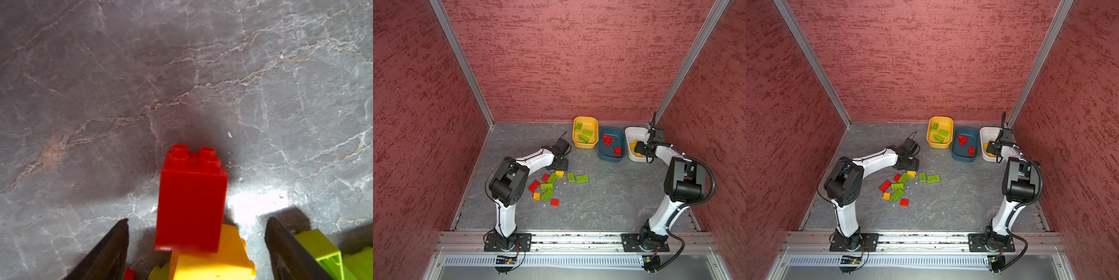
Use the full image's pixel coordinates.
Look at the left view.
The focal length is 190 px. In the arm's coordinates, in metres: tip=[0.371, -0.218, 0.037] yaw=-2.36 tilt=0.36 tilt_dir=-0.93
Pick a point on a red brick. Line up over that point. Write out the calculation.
Red brick: at (191, 202)
Going straight down, the gripper lands at: (195, 230)
Offset right in the image ≈ -0.002 m
Offset up in the image ≈ 0.016 m
Image right, in the arm's axes = (cos(yaw), sin(yaw)) = (cos(-2.36), sin(-2.36)) = (-0.710, -0.704)
Image up, in the arm's axes = (-sin(yaw), cos(yaw)) = (0.704, -0.710)
Move = offset right * image right + offset up * image up = -0.002 * (-0.710, -0.704) + 0.016 * (0.704, -0.710) = (0.013, -0.010) m
Goal = tip + move = (0.371, -0.218) + (0.013, -0.010) = (0.384, -0.228) m
Length of the move = sqrt(0.013^2 + (-0.010)^2) = 0.016 m
Lined up already (within 0.02 m)? 0.016 < 0.02, so yes
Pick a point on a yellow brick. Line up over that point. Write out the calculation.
Yellow brick: at (210, 268)
Going straight down, the gripper lands at: (195, 230)
Offset right in the image ≈ 0.007 m
Offset up in the image ≈ -0.017 m
Image right, in the arm's axes = (cos(yaw), sin(yaw)) = (cos(-2.36), sin(-2.36)) = (-0.710, -0.704)
Image up, in the arm's axes = (-sin(yaw), cos(yaw)) = (0.704, -0.710)
Move = offset right * image right + offset up * image up = 0.007 * (-0.710, -0.704) + (-0.017) * (0.704, -0.710) = (-0.017, 0.007) m
Goal = tip + move = (0.371, -0.218) + (-0.017, 0.007) = (0.354, -0.211) m
Length of the move = sqrt((-0.017)^2 + 0.007^2) = 0.018 m
Lined up already (within 0.02 m)? 0.018 < 0.02, so yes
